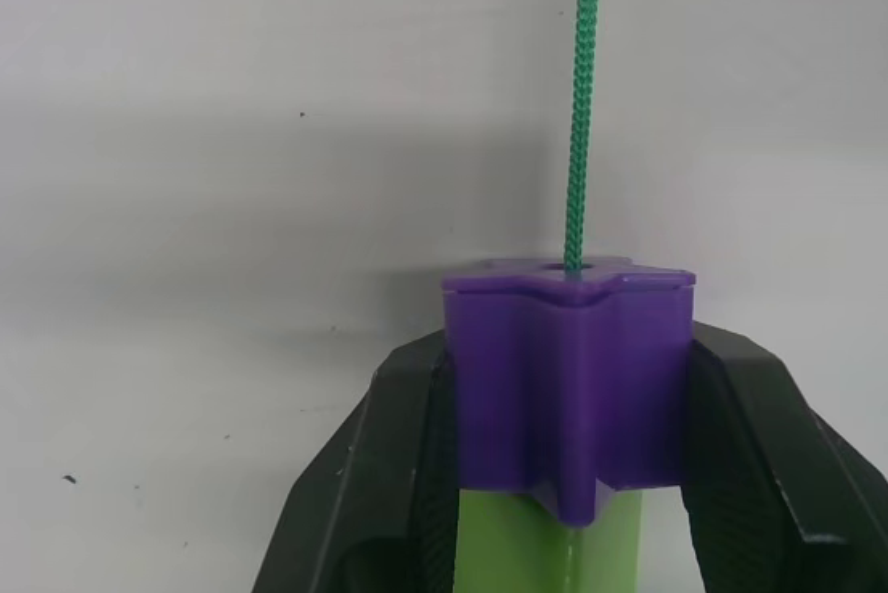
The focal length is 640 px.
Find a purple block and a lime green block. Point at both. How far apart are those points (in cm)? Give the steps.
Purple block: pixel (567, 360), depth ≈ 7.6 cm
Lime green block: pixel (546, 588), depth ≈ 9.3 cm
Difference across the image ≈ 3.6 cm
Depth difference = 9.3 − 7.6 = 1.7 cm
Distance = √(difference across the image² + depth difference²) = √(3.6² + 1.7²) = 4.0 cm
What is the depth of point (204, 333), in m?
0.112
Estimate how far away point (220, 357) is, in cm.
11.3
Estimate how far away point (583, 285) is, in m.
0.076
